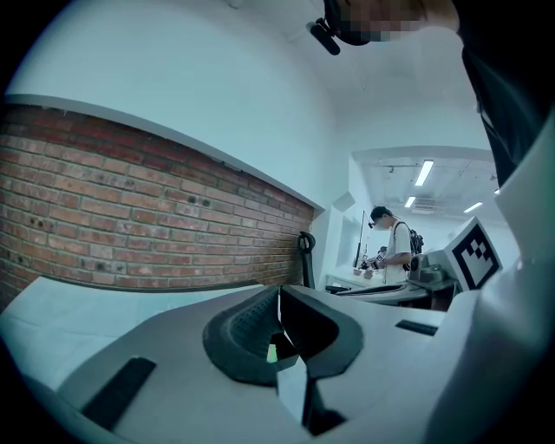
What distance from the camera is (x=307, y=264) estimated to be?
2.627ft

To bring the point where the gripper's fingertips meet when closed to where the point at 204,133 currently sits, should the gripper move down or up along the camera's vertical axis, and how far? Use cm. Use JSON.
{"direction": "up", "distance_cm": 40.9}

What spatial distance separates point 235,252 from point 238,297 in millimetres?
699

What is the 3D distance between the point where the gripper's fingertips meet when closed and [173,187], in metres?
0.628

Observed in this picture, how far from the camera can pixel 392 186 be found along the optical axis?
317.6cm

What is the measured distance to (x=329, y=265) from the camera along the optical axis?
1.310 m

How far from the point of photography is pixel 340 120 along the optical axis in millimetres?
1337

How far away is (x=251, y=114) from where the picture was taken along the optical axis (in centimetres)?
56.5

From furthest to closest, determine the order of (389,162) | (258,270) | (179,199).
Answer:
(389,162)
(258,270)
(179,199)

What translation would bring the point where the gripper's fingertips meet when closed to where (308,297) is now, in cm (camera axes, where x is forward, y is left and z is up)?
(-2.7, -1.3, 0.1)

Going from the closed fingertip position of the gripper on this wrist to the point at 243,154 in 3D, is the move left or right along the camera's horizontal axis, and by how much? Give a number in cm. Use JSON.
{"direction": "left", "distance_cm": 17.3}

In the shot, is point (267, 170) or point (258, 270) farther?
point (258, 270)

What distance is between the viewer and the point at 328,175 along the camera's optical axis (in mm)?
1248

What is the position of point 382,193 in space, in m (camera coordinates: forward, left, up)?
(3.801, -3.657, 0.982)

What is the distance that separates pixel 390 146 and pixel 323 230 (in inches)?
43.64

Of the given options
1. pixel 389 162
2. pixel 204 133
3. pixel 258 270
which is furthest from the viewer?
pixel 389 162

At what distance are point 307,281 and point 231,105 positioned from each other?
107.2cm

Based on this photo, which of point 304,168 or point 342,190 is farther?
point 342,190

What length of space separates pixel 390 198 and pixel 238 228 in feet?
17.985

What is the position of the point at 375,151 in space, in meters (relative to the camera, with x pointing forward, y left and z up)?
(1.100, -1.028, 0.750)

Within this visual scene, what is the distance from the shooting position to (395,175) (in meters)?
2.678

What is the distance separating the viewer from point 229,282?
0.712 meters

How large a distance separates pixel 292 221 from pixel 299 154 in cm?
53.6

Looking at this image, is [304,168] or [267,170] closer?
[267,170]

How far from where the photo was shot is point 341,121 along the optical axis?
132.8cm

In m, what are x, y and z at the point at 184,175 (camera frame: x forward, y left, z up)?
(0.504, 0.426, 0.211)

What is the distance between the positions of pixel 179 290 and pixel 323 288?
127.1 centimetres
